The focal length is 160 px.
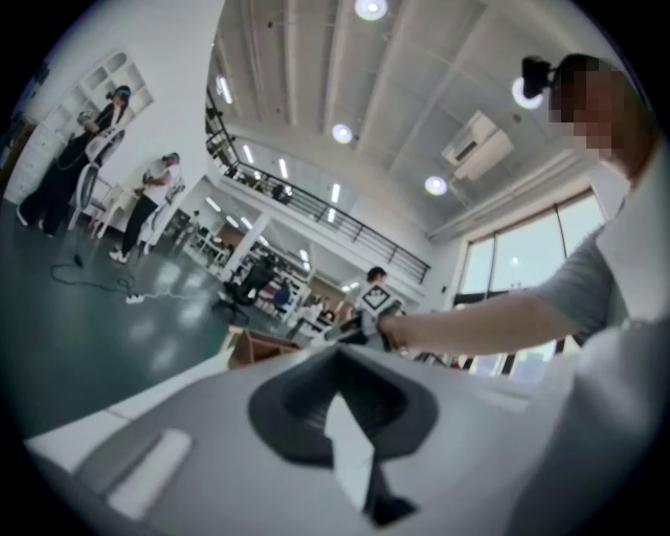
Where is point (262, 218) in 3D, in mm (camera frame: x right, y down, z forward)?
(-2081, -1429, 4089)

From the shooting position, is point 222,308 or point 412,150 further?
point 412,150

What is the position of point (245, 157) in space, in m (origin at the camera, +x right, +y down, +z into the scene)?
(-4.982, -6.132, 6.905)

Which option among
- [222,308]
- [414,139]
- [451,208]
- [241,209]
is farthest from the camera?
[241,209]

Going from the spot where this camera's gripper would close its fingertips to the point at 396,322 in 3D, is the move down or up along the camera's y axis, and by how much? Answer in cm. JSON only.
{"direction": "down", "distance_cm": 5.4}

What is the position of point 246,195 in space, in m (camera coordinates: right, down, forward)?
(-2.732, -2.252, 4.179)

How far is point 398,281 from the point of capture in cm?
431.0

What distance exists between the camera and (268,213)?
163.01 inches

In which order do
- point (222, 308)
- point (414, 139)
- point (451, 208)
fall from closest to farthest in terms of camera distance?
point (222, 308), point (414, 139), point (451, 208)

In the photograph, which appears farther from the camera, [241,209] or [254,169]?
[241,209]

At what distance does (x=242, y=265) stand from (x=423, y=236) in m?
5.739

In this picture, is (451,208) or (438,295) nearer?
(438,295)

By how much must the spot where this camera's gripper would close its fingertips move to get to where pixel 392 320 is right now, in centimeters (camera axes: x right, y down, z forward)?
(10.5, 5.2, 19.3)

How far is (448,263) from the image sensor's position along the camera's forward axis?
3.886 m

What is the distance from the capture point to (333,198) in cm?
711.6

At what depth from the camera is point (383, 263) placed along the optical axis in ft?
14.024

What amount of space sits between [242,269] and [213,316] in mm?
2488

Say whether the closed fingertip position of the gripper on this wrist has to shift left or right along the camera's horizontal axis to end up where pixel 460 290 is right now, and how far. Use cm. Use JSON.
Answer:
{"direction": "right", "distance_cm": 312.4}

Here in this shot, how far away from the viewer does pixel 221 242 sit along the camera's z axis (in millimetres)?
6981

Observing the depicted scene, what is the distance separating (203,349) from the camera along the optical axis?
118.0 centimetres

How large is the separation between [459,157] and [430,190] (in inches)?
48.49

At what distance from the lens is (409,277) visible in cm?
458.0

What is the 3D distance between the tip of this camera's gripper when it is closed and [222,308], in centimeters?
304.1

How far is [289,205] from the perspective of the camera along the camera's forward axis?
5.047m

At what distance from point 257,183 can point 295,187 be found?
1.421m

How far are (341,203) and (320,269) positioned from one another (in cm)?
333.9

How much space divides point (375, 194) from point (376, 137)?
74.36 inches
